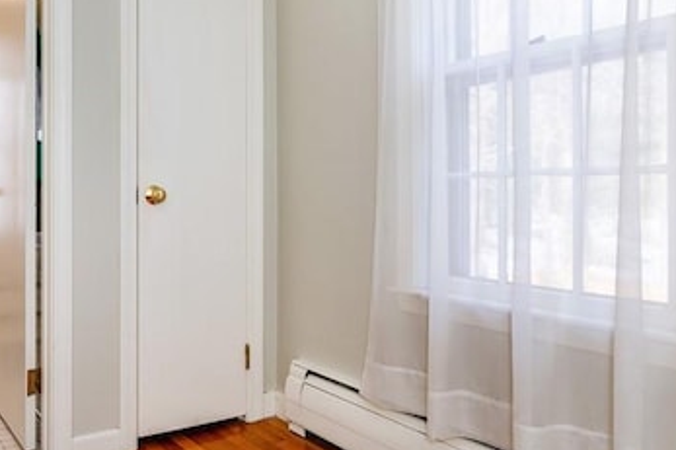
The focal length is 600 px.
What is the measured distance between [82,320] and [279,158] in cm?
105

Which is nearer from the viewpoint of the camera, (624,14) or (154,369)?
(624,14)

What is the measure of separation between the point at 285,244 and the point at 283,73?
0.73 metres

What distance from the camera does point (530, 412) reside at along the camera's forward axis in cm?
168

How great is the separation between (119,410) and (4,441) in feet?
1.62

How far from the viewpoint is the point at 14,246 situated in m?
2.15

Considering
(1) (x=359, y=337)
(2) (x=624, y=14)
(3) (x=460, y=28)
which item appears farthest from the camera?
(1) (x=359, y=337)

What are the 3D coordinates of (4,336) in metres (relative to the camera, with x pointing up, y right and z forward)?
(-0.46, -1.37, 2.30)

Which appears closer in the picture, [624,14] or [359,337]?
[624,14]

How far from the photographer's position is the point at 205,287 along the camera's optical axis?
7.86 ft

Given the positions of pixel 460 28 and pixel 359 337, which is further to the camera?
pixel 359 337

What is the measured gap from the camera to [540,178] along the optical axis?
1675mm

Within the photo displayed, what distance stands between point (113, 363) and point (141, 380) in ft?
0.45

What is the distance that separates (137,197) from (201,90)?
20.0 inches

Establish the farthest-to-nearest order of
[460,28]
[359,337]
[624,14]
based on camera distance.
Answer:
[359,337]
[460,28]
[624,14]

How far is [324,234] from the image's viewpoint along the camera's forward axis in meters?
2.39

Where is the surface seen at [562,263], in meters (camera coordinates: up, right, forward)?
(-0.09, 0.55, 1.65)

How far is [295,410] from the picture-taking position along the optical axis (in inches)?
96.1

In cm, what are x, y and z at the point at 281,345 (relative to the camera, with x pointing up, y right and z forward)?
(-52, -26, 262)

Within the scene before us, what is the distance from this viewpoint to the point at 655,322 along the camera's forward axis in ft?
4.93

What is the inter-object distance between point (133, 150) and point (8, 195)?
0.57 meters

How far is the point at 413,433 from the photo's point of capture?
2015 mm

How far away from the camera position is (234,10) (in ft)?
7.88
